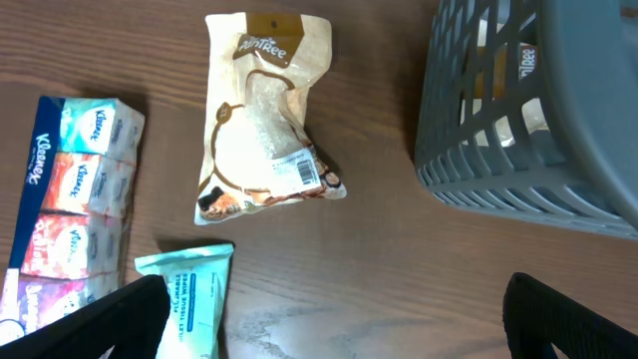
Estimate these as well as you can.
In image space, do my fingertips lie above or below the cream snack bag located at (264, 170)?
Below.
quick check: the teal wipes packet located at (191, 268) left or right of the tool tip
Left.
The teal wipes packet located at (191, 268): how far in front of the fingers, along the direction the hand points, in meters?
0.162 meters.
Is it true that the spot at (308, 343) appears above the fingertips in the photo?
No.
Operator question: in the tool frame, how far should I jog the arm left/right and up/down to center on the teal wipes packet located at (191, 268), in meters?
0.120 meters left and 0.134 meters down.
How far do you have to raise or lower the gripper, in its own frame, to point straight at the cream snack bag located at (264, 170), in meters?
0.060 meters down.
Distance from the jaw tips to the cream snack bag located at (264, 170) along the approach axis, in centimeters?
22.1 centimeters.
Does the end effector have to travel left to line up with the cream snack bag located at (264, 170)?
Yes.
